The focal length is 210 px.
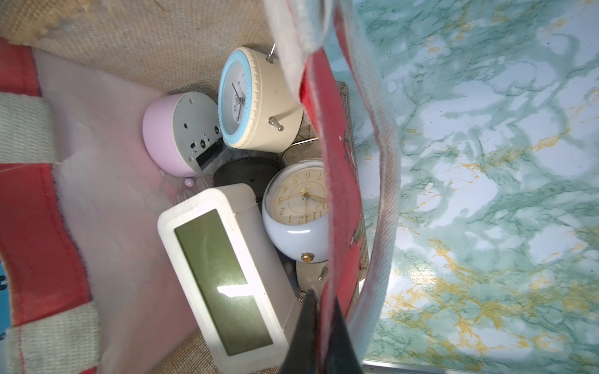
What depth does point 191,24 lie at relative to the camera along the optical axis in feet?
0.47

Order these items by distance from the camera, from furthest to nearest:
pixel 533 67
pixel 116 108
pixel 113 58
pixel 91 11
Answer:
1. pixel 533 67
2. pixel 116 108
3. pixel 113 58
4. pixel 91 11

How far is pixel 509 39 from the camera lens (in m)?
0.24

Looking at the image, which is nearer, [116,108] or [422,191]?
[116,108]

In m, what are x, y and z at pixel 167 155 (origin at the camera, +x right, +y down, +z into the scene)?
(-0.137, -0.026, 0.205)

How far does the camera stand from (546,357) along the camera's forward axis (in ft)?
0.80

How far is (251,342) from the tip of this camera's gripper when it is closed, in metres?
0.11

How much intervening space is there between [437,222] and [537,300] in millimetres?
132

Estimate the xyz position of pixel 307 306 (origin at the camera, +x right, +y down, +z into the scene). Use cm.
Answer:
(0.0, 4.4, 8.1)

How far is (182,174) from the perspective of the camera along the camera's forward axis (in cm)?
22.3

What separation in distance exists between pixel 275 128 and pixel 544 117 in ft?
0.97

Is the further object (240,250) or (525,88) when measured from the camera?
(525,88)

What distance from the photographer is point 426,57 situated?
26.4 cm

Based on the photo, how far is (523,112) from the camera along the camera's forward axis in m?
0.24

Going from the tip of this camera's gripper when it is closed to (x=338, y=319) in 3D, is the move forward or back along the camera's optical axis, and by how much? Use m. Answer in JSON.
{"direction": "back", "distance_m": 0.023}

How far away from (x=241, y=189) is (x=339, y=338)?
0.449 ft

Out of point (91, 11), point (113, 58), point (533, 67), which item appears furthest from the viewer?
point (533, 67)

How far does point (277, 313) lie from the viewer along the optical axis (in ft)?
0.53

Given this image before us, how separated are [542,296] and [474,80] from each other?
249 millimetres

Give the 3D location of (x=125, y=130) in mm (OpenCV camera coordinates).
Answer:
(-165, -46, 190)

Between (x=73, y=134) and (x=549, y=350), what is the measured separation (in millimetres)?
505

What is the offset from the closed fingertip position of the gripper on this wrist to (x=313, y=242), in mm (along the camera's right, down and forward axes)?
(5, -8, 70)

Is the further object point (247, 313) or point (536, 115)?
point (536, 115)

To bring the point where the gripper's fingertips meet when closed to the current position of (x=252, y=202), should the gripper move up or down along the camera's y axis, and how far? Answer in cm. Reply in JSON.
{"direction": "up", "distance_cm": 3.6}

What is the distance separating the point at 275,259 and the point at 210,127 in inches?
6.07

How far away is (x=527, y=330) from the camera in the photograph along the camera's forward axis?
0.25 metres

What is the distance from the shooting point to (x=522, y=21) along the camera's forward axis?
23.6 cm
